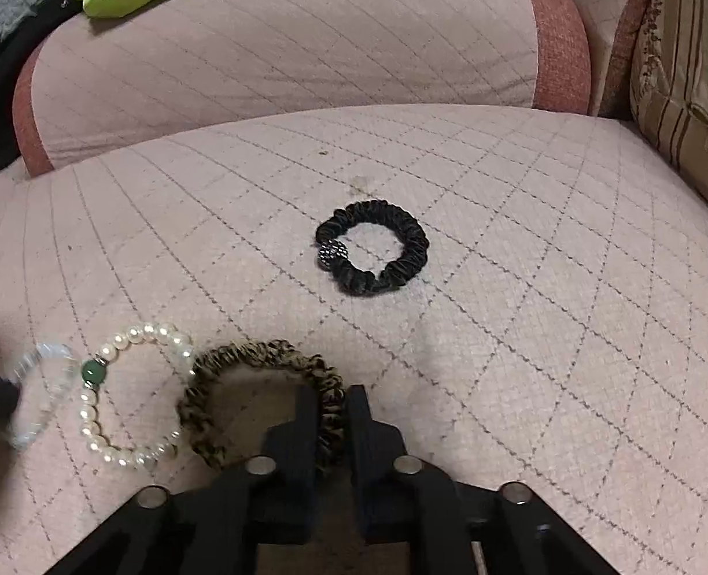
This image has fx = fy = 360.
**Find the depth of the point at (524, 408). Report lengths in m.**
0.116 m

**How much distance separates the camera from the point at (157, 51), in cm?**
27.5 cm

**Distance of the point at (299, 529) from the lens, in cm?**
5.9 cm

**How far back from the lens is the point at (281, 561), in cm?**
8.8 cm

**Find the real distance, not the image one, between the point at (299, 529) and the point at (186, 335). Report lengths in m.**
0.110 m

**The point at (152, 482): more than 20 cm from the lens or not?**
No

